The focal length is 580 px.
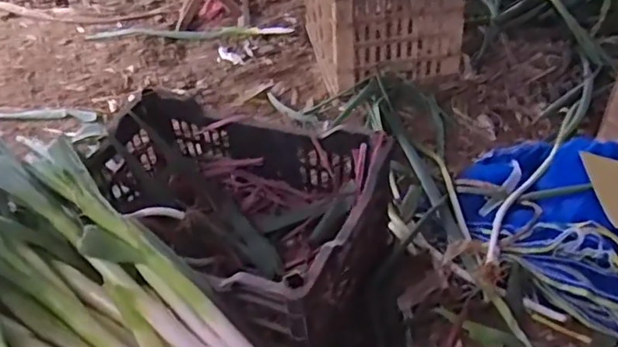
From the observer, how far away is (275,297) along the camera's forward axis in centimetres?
70.8

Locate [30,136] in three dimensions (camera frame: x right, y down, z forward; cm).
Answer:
(-67.1, -9.1, 141.8)

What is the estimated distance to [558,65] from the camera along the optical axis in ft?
4.846

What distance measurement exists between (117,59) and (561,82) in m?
1.223

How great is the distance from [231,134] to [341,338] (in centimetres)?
38.9

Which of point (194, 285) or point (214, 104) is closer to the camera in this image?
point (194, 285)

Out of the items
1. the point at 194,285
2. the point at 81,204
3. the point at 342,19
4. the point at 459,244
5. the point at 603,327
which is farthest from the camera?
the point at 342,19

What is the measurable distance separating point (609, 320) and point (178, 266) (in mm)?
649

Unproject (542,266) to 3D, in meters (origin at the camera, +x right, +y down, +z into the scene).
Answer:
(0.381, 0.151, 0.954)

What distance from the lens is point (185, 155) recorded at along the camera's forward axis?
3.525 ft

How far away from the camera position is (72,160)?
2.745 feet

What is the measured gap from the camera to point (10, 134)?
4.735 feet

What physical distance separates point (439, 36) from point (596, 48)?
0.451 meters

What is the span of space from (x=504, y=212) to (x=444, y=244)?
130 mm

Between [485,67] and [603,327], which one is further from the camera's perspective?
[485,67]

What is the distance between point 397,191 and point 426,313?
29.1 cm

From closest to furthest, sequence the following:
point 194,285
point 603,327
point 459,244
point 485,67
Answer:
point 194,285, point 603,327, point 459,244, point 485,67

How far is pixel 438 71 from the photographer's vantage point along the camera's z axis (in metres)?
1.455

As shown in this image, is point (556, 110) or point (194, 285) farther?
point (556, 110)

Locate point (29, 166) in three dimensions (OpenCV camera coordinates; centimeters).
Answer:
(-40.2, -1.0, 85.0)

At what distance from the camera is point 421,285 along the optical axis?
3.417 feet

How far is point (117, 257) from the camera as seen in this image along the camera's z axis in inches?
29.63

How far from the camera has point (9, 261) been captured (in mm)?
732
